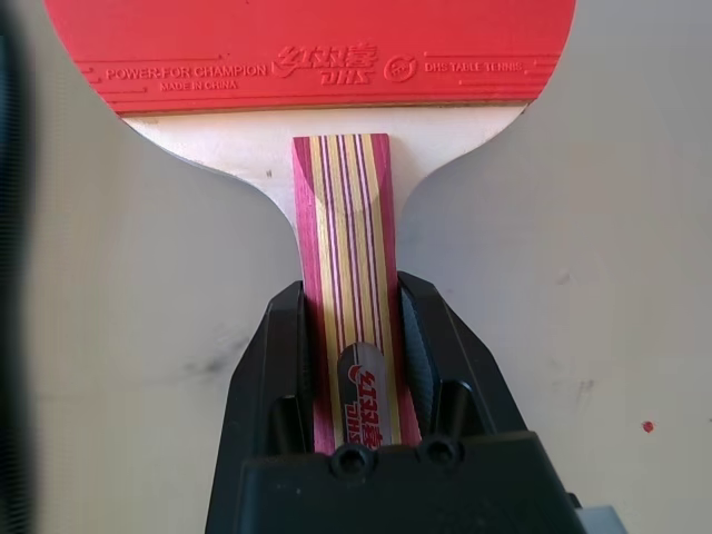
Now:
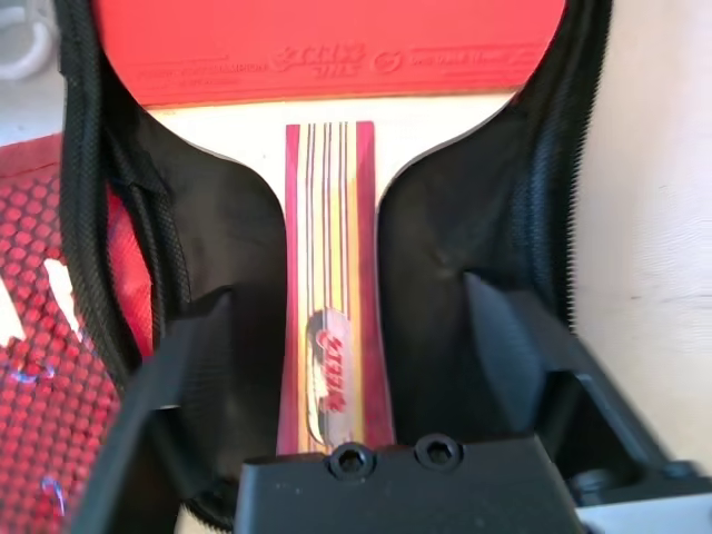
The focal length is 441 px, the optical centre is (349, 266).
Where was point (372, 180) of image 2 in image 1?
moved
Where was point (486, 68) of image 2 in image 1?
moved
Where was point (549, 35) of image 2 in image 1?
moved
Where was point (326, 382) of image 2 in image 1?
moved
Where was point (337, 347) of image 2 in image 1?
moved
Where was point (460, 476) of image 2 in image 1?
on the gripper
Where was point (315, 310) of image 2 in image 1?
moved
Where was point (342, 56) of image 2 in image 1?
moved
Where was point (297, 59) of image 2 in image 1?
moved
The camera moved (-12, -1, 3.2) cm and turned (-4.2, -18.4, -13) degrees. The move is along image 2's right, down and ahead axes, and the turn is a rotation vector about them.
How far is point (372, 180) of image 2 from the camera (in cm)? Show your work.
Same point in image 1: it moved, so can't triangulate
Estimated depth ≈ 11.6 cm
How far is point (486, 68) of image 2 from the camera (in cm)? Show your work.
Same point in image 1: it moved, so can't triangulate
Estimated depth ≈ 11.5 cm
